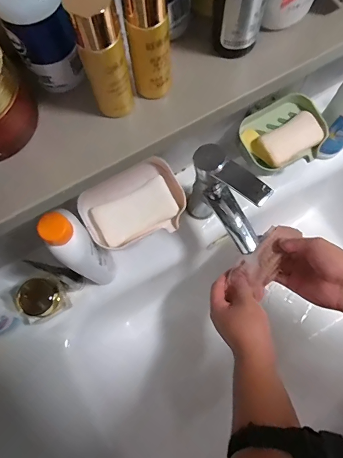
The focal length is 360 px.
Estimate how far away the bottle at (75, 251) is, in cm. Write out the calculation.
Opposite edges: (44, 214), (109, 282)
Real size ~ 11.3 cm
Size in the image = sqrt((109 - 44)**2 + (282 - 214)**2) = 94 px
Distance from the camera = focal length * real size / size in the image = 360 * 11.3 / 94 = 43.3 cm
